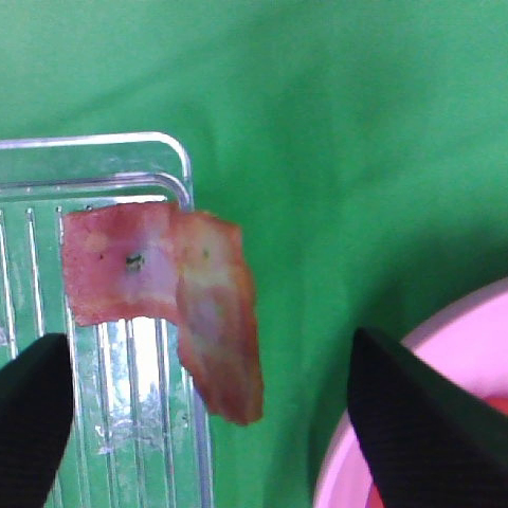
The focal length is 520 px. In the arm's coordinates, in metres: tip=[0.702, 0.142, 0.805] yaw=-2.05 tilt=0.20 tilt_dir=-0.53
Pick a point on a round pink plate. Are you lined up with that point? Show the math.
Round pink plate: at (487, 341)
Where the gripper would land: (208, 368)
Offset right in the picture ~ 0.101 m
Offset up in the picture ~ -0.016 m, ignoring height (the point only appears above the landing spot because of the viewpoint)
Picture right, in the arm's axes = (cos(yaw), sin(yaw)) = (cos(-2.05), sin(-2.05)) = (-0.461, -0.887)
Picture up, in the arm's axes = (-sin(yaw), cos(yaw)) = (0.887, -0.461)
Move = offset right * picture right + offset up * picture up = 0.101 * (-0.461, -0.887) + (-0.016) * (0.887, -0.461) = (-0.061, -0.082) m
Goal = tip + move = (0.702, 0.142) + (-0.061, -0.082) = (0.641, 0.060) m
Distance to move = sqrt((-0.061)**2 + (-0.082)**2) = 0.102 m
Lined up (within 0.02 m)? 0.102 >= 0.02, so no
